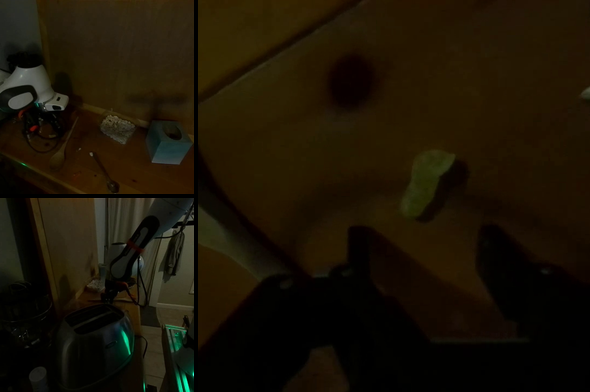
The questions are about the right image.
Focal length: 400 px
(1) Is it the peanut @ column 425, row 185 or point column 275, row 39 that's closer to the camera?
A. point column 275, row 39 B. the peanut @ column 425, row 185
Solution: A.
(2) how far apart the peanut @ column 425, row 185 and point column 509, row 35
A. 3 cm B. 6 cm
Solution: B.
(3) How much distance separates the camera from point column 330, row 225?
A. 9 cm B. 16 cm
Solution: B.
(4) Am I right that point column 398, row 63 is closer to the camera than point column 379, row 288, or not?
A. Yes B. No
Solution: A.
